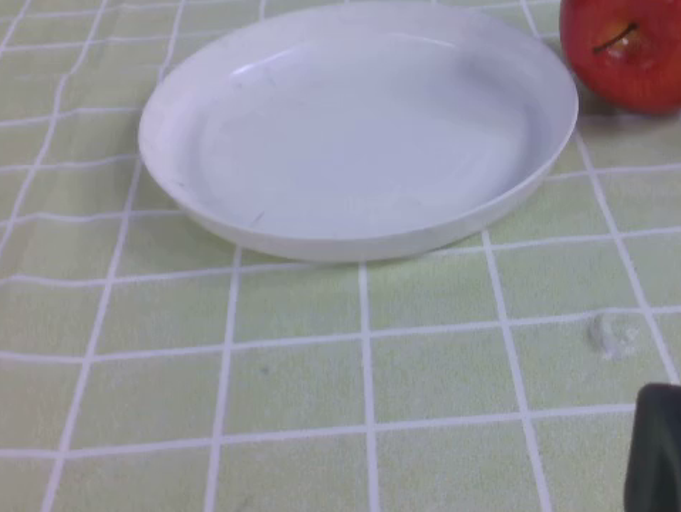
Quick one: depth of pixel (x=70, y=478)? 27.1 cm
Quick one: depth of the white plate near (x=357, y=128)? 39.3 cm
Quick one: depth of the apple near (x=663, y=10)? 33.8 cm
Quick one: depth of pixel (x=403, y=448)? 26.5 cm
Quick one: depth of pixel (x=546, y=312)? 30.1 cm
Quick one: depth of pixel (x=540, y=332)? 29.4 cm
